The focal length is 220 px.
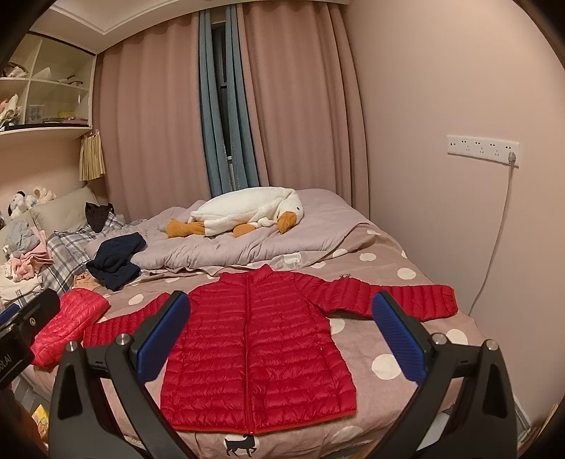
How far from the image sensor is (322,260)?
0.808 meters

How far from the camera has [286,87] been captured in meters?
1.347

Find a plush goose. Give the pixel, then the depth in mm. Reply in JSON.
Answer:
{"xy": [247, 212], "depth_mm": 1020}

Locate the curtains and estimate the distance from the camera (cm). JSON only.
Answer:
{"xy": [297, 106], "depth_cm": 139.8}

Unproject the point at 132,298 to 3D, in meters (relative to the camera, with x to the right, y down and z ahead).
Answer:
(-0.591, 0.261, 0.679)

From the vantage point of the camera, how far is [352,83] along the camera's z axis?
131.9 centimetres

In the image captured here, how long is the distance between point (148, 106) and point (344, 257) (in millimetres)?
1789

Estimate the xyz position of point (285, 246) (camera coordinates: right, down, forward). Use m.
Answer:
(0.010, 0.058, 0.872)

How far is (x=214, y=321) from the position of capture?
53.6 cm

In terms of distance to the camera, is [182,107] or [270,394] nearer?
[270,394]

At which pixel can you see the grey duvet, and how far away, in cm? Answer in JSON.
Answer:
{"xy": [226, 243], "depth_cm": 89.1}

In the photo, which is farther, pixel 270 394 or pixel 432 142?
pixel 432 142

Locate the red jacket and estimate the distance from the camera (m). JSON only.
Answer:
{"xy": [258, 349], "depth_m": 0.440}

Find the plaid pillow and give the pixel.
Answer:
(67, 247)

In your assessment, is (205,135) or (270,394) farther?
(205,135)

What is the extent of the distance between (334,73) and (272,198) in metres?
1.138

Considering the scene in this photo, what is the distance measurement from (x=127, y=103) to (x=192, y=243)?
58.22 inches

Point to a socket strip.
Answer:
[484,148]

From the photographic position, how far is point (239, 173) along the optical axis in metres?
1.529

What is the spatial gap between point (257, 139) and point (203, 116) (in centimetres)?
45.0

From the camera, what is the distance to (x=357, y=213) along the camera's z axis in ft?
3.759

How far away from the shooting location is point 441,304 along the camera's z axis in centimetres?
44.4

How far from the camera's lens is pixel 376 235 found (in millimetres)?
844
